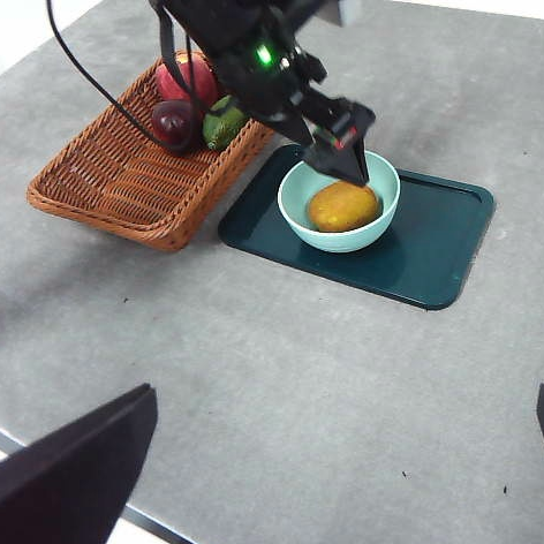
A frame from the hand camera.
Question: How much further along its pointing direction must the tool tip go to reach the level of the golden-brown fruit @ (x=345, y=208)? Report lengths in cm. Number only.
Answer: 39

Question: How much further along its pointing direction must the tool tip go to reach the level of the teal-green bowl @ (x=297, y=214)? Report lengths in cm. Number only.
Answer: 40

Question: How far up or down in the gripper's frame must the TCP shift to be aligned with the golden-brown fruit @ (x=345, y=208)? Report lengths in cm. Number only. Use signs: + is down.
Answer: 5

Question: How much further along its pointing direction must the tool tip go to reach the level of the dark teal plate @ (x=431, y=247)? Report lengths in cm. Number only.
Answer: 39

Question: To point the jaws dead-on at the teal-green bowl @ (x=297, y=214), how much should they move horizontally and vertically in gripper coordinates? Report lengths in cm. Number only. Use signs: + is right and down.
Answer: (-5, 6)

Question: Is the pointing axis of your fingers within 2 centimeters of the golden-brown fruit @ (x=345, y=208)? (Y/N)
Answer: N.

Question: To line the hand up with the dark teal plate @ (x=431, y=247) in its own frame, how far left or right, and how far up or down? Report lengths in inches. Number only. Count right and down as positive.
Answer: (3, 4)

